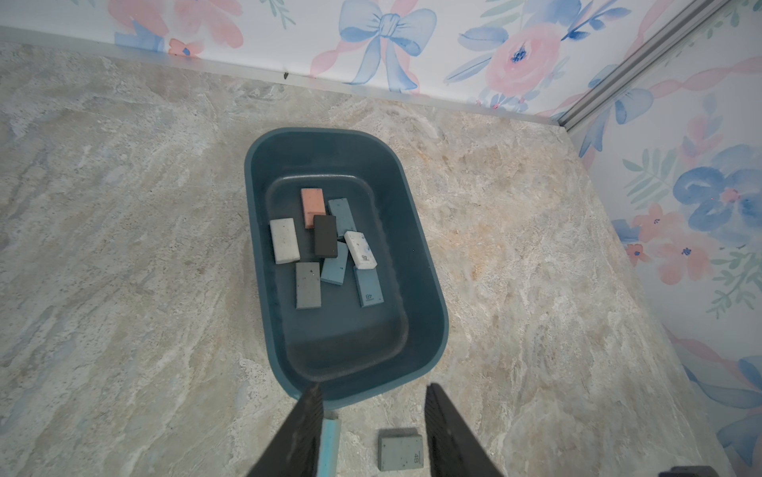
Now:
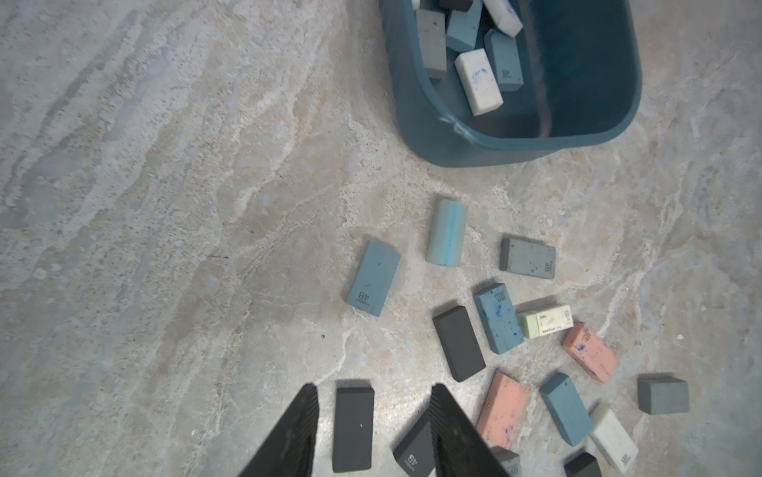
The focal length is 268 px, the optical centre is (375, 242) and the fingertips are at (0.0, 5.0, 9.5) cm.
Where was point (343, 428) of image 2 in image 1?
out of view
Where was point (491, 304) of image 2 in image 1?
out of view
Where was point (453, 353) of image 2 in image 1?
out of view
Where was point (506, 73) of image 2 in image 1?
[369, 297]
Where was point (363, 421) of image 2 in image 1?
out of view
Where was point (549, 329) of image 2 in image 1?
out of view
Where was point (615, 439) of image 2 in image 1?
out of view
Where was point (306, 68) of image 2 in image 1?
[204, 322]
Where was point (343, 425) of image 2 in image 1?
out of view
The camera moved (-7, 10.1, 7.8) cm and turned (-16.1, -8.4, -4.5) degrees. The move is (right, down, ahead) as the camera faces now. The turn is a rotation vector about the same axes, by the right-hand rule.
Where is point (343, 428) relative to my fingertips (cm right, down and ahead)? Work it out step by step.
Same point in image 1: out of view, so can't triangulate
Estimated depth ~ 16.9 cm
Right of the camera ~ -2.0 cm
Down from the camera ~ 11.0 cm
Offset = (right, down, depth) - fingertips = (-2.0, 11.0, 16.9) - (0.0, 5.0, 9.5) = (-2.0, 6.0, 7.4) cm
Between the fingers? no
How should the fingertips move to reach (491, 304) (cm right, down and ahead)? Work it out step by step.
Same point in image 1: out of view, so can't triangulate
Estimated depth ~ 19.9 cm
Right of the camera ~ 8.7 cm
Down from the camera ~ 4.3 cm
Offset = (right, down, depth) - fingertips = (8.7, 4.3, 19.9) - (0.0, 5.0, 9.5) = (8.7, -0.7, 10.4) cm
Between the fingers? no
